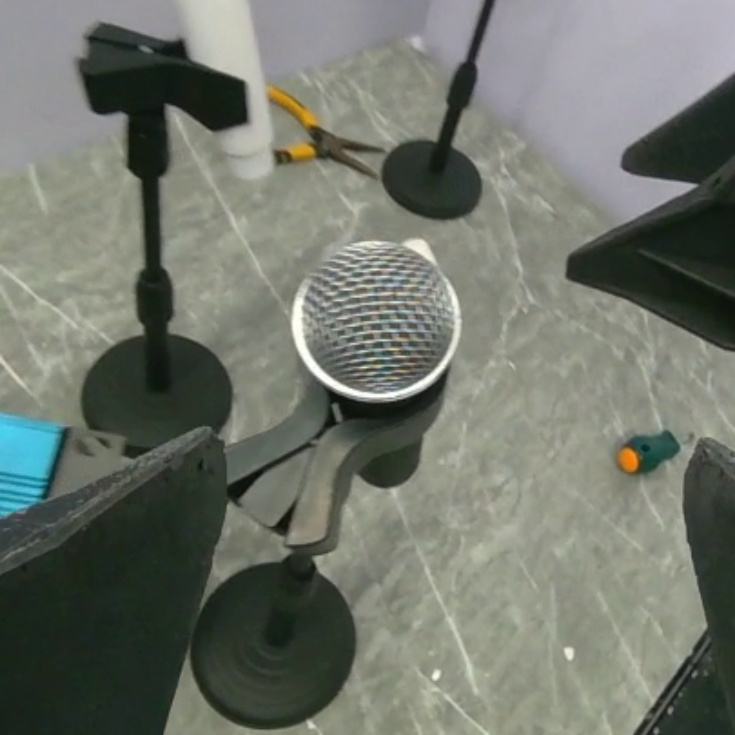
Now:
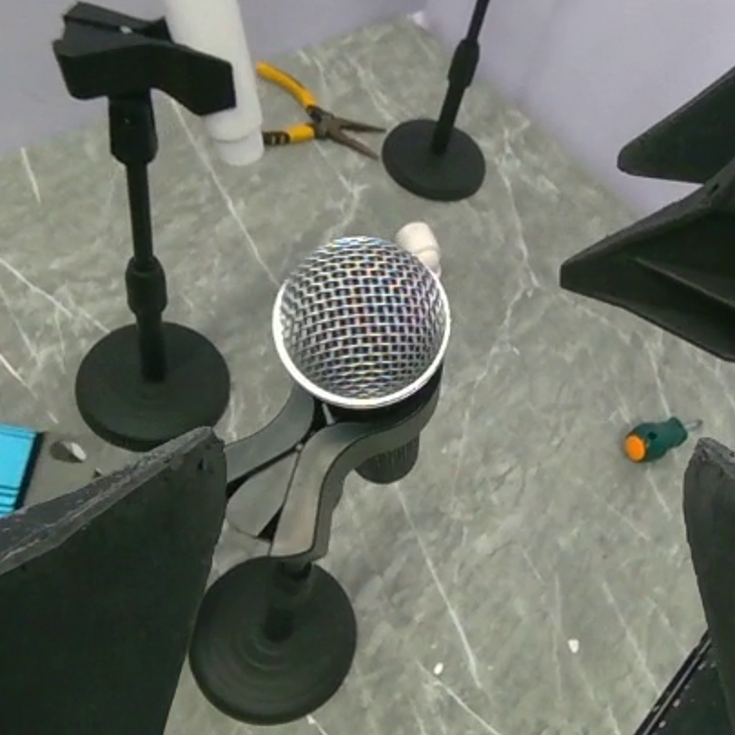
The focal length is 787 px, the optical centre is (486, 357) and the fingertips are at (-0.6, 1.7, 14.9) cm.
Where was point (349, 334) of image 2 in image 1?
[367, 330]
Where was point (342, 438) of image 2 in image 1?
[353, 434]
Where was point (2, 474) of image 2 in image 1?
[30, 466]
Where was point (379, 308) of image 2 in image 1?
[395, 306]
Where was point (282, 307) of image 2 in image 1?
[303, 306]
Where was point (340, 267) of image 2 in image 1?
[358, 268]
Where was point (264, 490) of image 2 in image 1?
[279, 483]
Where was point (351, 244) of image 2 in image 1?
[368, 247]
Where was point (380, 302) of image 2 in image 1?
[396, 300]
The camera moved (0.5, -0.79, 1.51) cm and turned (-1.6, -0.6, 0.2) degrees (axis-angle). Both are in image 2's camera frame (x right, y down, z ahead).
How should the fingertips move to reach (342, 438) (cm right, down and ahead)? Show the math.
In image 1: (353, 434)
Lens distortion: small
Corrected for the turn = (353, 434) rotated by (1.6, 0.6, -0.2) degrees = (362, 412)
Parallax in y = 412 - 438 = -26 px
Pixels from centre = 412 - 357 = 55 px
Depth = (focal length * move down - pixels from centre * move ahead) / parallax = (787 * (-0.79) - 55 * 1.51) / (-26) = (-621.73 - 83.05) / (-26) = -704.78 / (-26) = 27.1 cm
Right of the camera = (x - centre x) * depth / focal length = (342 - 486) * 27.1 / 787 = -5.0 cm
Down from the camera = (y - centre y) * depth / focal length = (438 - 357) * 27.1 / 787 = 2.8 cm
Offset = (right, down, depth) - fingertips = (-5.0, 2.8, 27.1) - (-0.6, 1.7, 14.9) = (-4.4, 1.1, 12.2) cm
Between the fingers? no
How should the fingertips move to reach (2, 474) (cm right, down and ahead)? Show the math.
In image 1: (30, 466)
Lens distortion: small
Corrected for the turn = (30, 466) rotated by (1.6, 0.6, -0.2) degrees = (43, 445)
Parallax in x = 43 - 2 = 41 px
Pixels from centre = 43 - 486 = -443 px
Depth = (focal length * move right - pixels from centre * move ahead) / parallax = (787 * 0.5 - (-443) * 1.51) / 41 = (393.5 - (-668.93)) / 41 = 1062.43 / 41 = 25.9 cm
Right of the camera: about -16.1 cm
Down from the camera: about 3.9 cm
Offset = (right, down, depth) - fingertips = (-16.1, 3.9, 25.9) - (-0.6, 1.7, 14.9) = (-15.5, 2.2, 11.0) cm
Between the fingers? no
